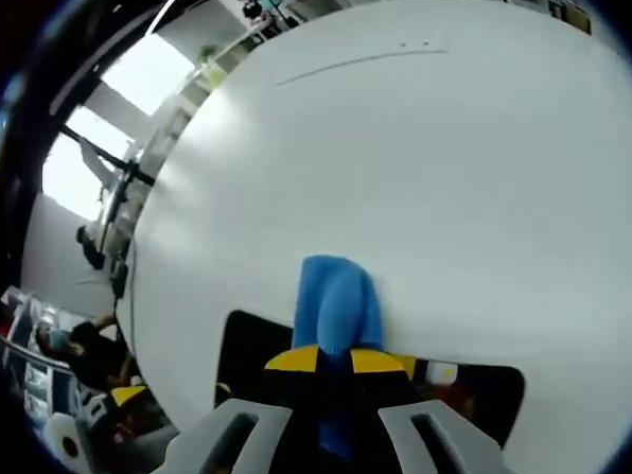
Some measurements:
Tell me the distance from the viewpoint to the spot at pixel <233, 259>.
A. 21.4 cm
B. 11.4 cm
A
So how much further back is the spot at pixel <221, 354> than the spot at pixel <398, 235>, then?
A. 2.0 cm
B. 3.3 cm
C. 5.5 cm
B
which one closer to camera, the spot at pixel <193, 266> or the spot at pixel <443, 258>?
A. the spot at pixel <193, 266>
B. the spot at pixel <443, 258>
B
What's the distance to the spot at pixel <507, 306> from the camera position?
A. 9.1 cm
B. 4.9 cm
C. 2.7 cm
A
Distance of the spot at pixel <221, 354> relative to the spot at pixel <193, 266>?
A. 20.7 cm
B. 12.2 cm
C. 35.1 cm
B
